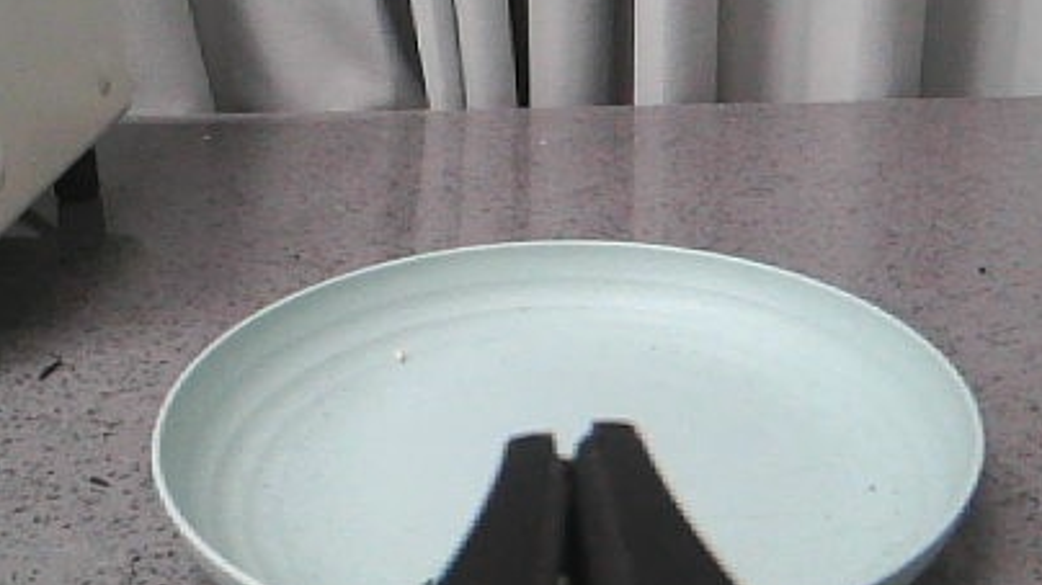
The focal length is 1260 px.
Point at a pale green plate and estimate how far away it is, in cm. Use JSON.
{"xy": [328, 439], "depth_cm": 33.7}
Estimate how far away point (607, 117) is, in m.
0.66
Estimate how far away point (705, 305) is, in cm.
39.2
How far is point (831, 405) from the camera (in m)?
0.35
